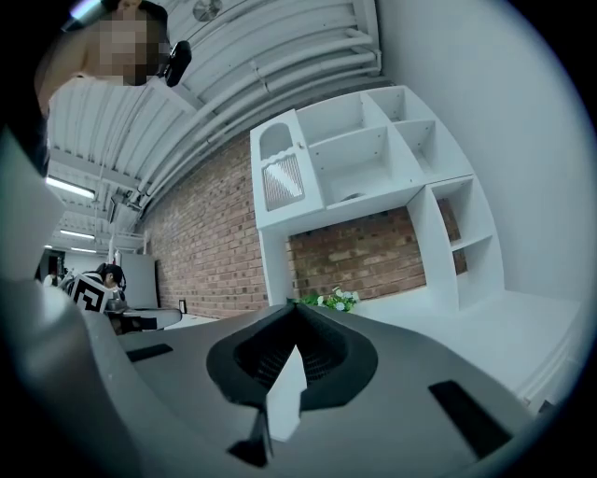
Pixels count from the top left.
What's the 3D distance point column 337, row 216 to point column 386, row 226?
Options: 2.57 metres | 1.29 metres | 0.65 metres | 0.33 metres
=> 0.33 metres
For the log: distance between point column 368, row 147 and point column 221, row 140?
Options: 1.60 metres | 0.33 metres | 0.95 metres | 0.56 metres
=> 1.60 metres
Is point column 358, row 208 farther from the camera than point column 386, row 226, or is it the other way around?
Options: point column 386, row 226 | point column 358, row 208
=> point column 386, row 226
